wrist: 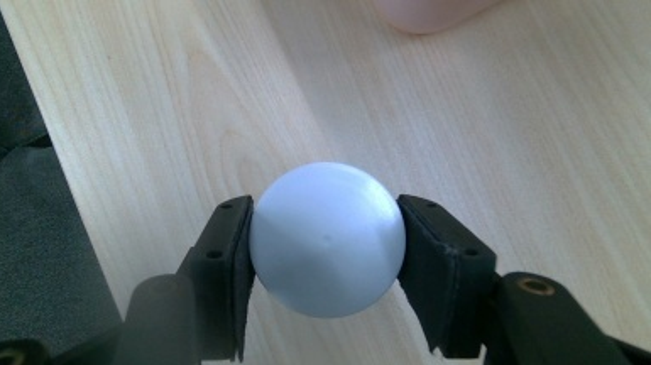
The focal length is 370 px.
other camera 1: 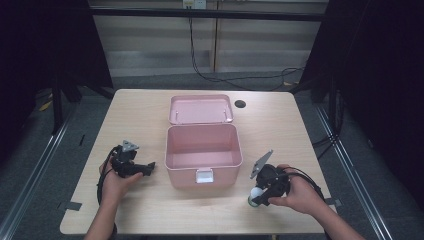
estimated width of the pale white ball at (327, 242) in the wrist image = 3.8 cm.
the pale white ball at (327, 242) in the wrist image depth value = 8.7 cm.
